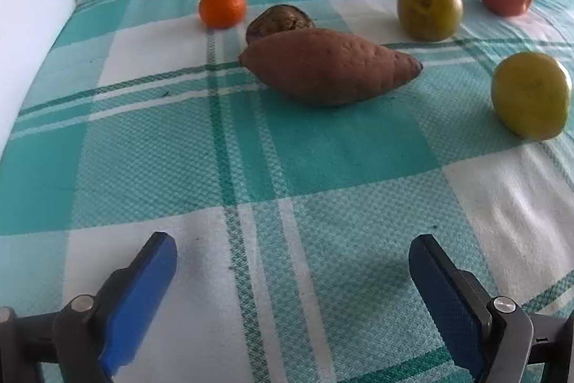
Given the tangerine, is the sweet potato left or right of it in the image?
Right.
The sweet potato won't move. To reach it, does the tangerine go up or down in the image?
Down.
Check this for me: is the sweet potato narrower than 90 millimeters?
Yes.
Going from the small brown fruit seen at (279, 22) to the tangerine seen at (222, 7), what are the camera-frame left/right, up/down and forward/back distances? Measure in mm.
40 millimeters to the left, 25 millimeters up and 29 millimeters forward.
